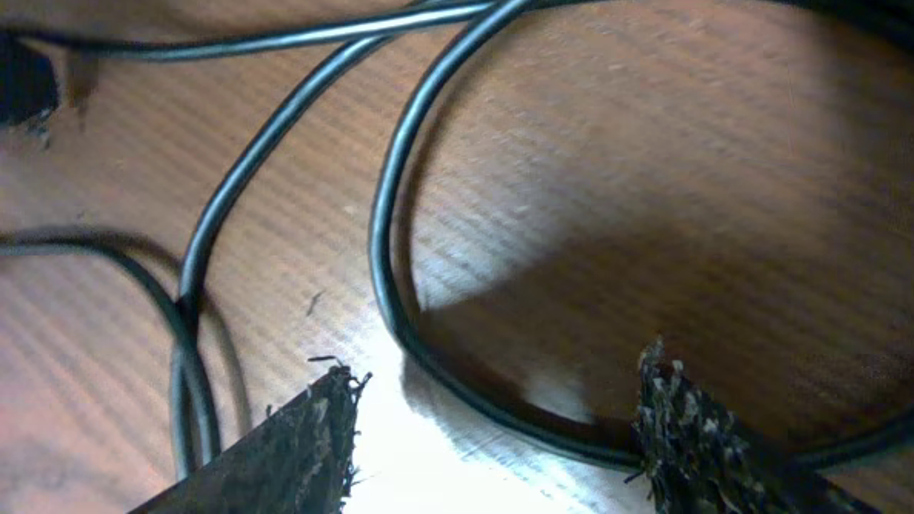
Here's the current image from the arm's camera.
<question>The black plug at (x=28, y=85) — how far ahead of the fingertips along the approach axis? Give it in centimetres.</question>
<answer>5.0 cm more.</answer>
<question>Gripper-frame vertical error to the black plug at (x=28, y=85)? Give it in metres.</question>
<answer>It's 0.054 m up in the gripper's frame.</answer>
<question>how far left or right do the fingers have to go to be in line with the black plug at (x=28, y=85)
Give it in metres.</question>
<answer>Close to 0.110 m to the left.</answer>
